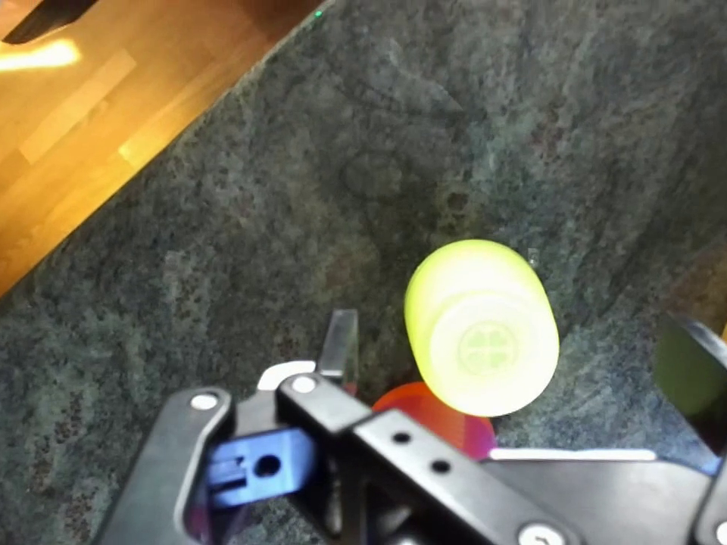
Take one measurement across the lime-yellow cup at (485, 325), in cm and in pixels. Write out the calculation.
Real span ≈ 6.0 cm
Edge pixels: (413, 352), (548, 303)
Apparent span = √((548 − 413)² + (352 − 303)²) = 144 px
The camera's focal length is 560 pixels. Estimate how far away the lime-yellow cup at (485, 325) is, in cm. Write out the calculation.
Depth = focal length × real span ÷ apparent span = 560 × 6.0 ÷ 144 = 23.3 cm
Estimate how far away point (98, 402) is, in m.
0.32
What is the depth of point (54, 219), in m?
1.30
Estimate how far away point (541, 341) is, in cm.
21.9
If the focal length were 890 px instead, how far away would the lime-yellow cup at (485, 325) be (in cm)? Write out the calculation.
Depth = focal length × real span ÷ apparent span = 890 × 6.0 ÷ 144 = 37.1 cm
